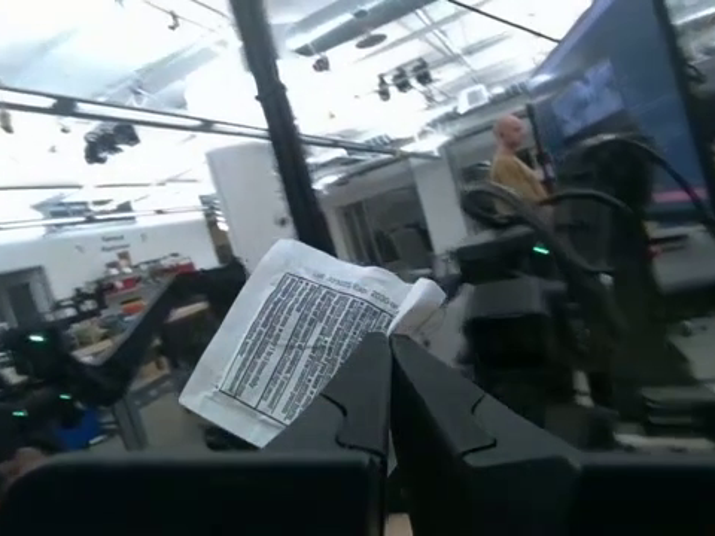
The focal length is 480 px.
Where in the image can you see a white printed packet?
(297, 335)

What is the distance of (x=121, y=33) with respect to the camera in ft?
10.94

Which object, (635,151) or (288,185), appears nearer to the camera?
(635,151)

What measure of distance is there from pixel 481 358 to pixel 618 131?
800mm

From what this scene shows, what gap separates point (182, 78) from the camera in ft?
13.16

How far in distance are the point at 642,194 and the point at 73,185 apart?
5.04m

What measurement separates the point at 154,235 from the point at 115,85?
1.66m

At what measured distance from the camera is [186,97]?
4.13 meters

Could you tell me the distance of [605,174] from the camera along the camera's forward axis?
469mm

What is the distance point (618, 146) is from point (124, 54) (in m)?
3.90

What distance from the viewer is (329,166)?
4.96m

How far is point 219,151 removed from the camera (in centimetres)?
449.5

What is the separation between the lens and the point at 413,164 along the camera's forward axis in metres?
4.92

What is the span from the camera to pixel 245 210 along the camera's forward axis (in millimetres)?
4550

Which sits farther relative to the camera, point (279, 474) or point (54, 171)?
point (54, 171)

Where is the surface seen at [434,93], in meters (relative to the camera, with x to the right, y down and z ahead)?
(0.753, -1.729, 4.811)

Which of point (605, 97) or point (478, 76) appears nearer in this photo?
point (605, 97)

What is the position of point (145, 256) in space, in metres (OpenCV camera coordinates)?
(-2.209, -0.116, 4.946)
